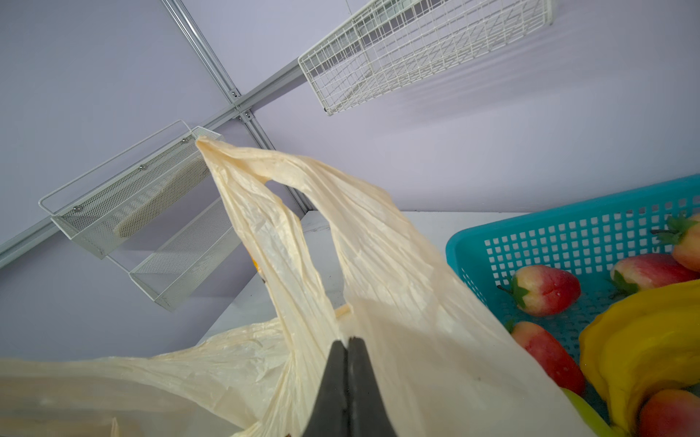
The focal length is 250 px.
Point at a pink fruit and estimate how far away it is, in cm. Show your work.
Location: (545, 288)
Edge pixels: (521, 309), (560, 269)
Span in pixels = √((560 − 521)² + (309 − 269)²) = 56 px
True span ≈ 6.6 cm
Depth = focal length × true span / span in pixels = 250 × 6.6 / 56 = 29.5 cm
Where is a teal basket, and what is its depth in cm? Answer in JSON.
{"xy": [579, 237], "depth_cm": 30.7}
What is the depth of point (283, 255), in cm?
14.1
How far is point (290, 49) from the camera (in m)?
0.531
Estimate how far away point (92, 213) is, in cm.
52.0
